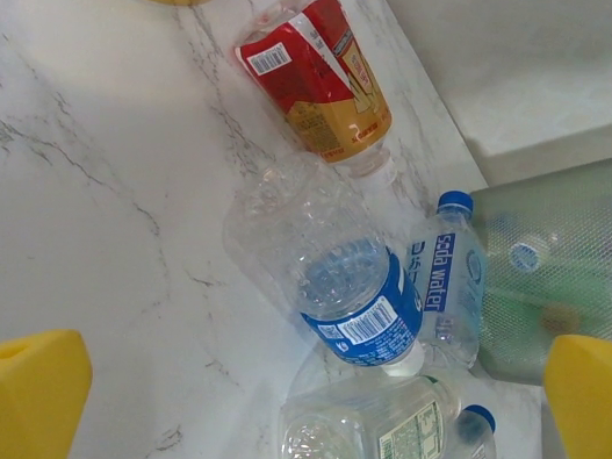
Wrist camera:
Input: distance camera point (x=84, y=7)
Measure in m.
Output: roughly 0.193 m
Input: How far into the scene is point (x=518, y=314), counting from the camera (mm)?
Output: roughly 410 mm
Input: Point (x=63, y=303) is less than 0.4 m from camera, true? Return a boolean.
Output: true
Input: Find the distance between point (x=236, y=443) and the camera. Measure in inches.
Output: roughly 9.0 in
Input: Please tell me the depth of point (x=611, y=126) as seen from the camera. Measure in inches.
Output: roughly 20.4 in
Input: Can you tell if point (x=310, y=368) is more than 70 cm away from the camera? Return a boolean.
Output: false
